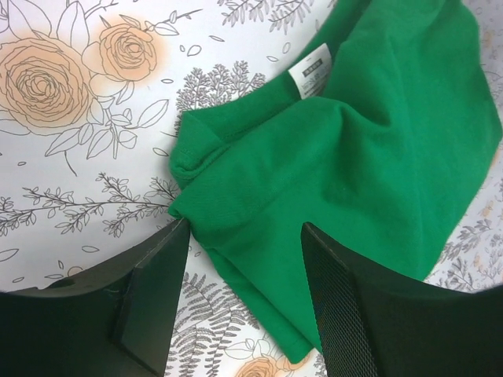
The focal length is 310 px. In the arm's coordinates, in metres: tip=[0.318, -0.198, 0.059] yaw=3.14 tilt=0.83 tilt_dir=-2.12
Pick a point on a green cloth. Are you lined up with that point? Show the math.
Green cloth: at (380, 160)
Spot straight below the gripper: (231, 222)
Gap right in the image: about 0.078 m
Gap up in the image: about 0.031 m
Image right, in the arm's axes = (cos(yaw), sin(yaw)) = (cos(3.14), sin(3.14)) = (-1.000, 0.002)
Image up, in the arm's axes = (-sin(yaw), cos(yaw)) = (-0.002, -1.000)
Move = gap right * image right + gap up * image up = 0.078 * (-1.000, 0.002) + 0.031 * (-0.002, -1.000) = (-0.078, -0.031) m
New position = tip + move = (0.318, -0.198) + (-0.078, -0.031) = (0.240, -0.229) m
Length of the move = sqrt((-0.078)^2 + (-0.031)^2) = 0.084 m
Lined up (within 0.02 m)? 0.084 >= 0.02, so no
